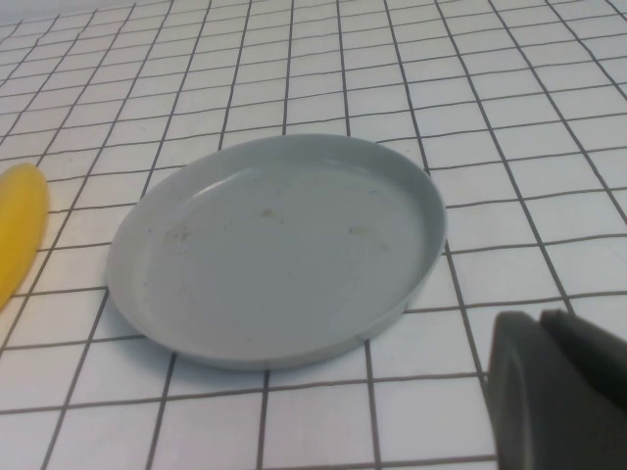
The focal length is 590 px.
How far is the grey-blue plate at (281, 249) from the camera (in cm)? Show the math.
Actual span: about 18.3 cm
Opposite edges: (108, 268), (445, 236)
Apparent span = sqrt((445 - 108)^2 + (268 - 236)^2) = 339 px
Depth = focal length * actual span / apparent span = 590 * 18.3 / 339 = 31.8 cm
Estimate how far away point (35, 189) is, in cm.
37.9
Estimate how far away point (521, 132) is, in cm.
40.3
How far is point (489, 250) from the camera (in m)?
0.323
